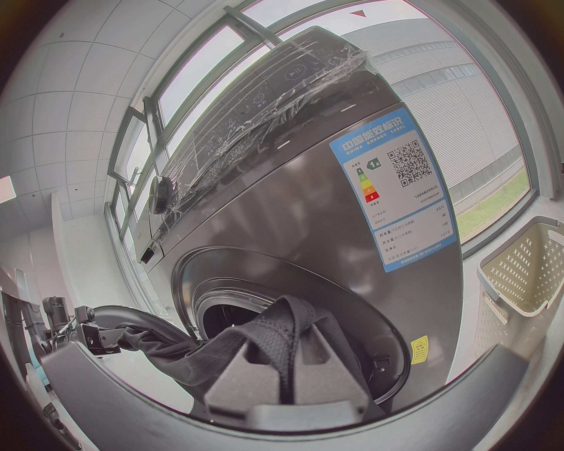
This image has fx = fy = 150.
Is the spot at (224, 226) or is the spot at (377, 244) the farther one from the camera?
the spot at (224, 226)

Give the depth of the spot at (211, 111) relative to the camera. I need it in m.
0.140 m

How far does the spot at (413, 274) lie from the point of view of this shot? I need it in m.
0.096 m

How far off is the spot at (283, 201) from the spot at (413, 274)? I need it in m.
0.124 m

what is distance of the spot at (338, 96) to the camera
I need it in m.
0.088 m

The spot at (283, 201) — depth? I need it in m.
0.126 m

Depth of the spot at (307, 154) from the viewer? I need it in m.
0.109 m

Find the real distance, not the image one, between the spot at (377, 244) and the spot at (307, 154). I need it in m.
0.087 m

